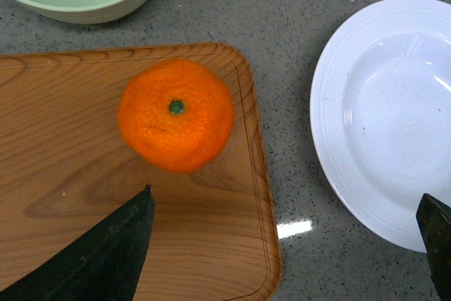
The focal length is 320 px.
Of the two sideways gaps around the plate at pixel (409, 112), is the gap to the left border the larger one?

yes

After spinning the image a half circle, would the plate at pixel (409, 112) lie right or left of centre?

left

